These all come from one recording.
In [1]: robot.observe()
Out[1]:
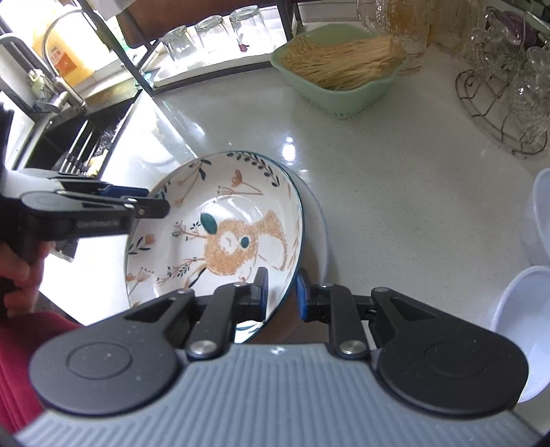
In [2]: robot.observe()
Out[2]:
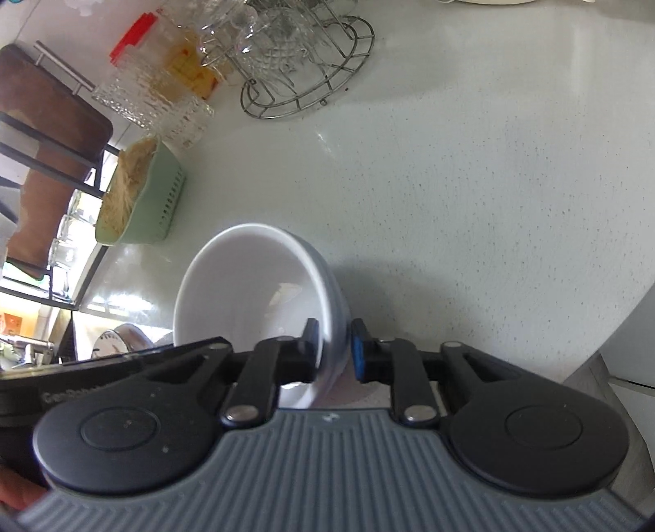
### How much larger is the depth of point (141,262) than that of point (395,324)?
Roughly 0.160 meters

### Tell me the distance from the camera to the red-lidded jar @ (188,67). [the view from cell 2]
Roughly 0.336 meters

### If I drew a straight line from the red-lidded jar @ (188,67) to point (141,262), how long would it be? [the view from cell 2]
Roughly 0.278 meters

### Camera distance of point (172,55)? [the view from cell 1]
Roughly 0.388 meters

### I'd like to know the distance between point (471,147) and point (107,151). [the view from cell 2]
Roughly 0.559 meters

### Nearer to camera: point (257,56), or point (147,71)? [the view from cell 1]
Point (257,56)

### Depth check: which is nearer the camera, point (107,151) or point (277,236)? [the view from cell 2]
Point (277,236)

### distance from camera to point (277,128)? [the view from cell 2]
Roughly 0.277 meters

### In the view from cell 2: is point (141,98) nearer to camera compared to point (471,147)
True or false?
False

